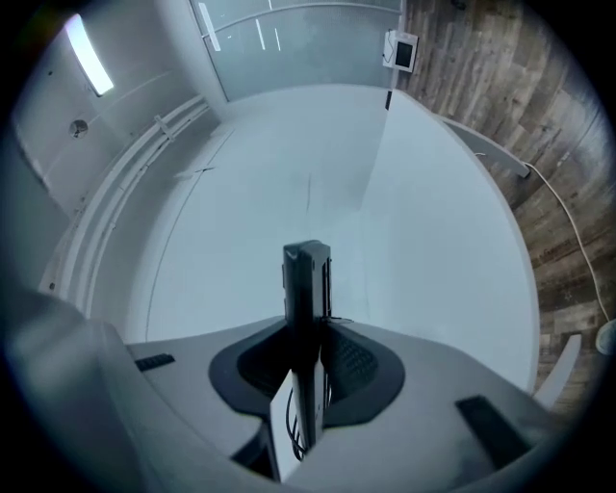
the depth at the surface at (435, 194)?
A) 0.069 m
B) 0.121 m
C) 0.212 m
C)
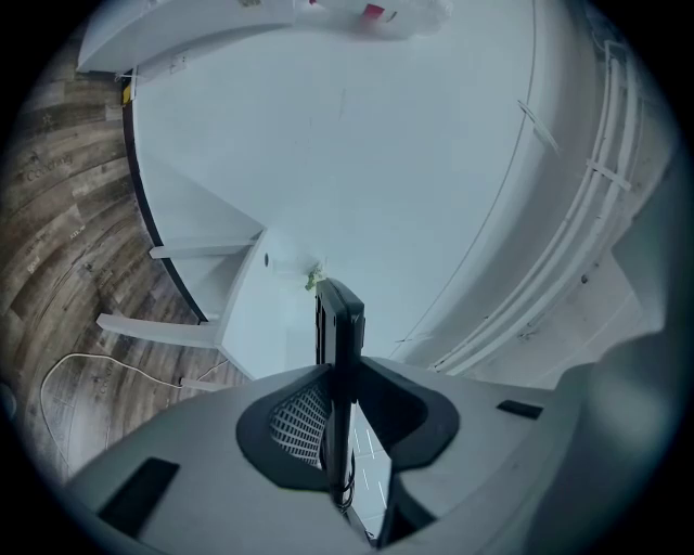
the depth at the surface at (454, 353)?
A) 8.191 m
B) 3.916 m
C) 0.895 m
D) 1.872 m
D)
